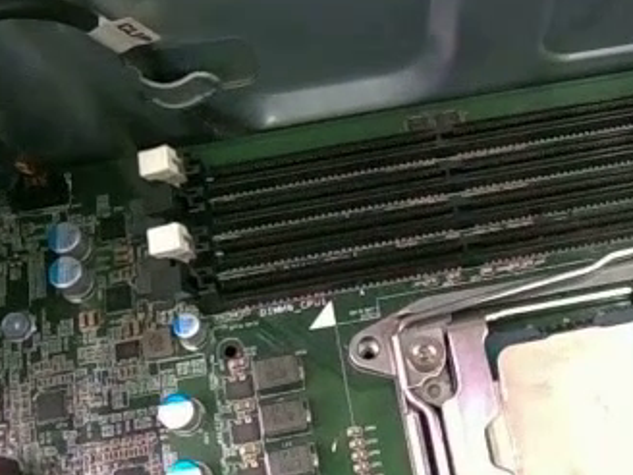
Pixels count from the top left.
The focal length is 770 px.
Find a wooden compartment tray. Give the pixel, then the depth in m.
I can't tell, because I don't see any wooden compartment tray.
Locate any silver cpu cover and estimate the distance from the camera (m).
x=466, y=433, 0.165 meters
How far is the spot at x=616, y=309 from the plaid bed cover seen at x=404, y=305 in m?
No plaid bed cover in view, so I can't say.
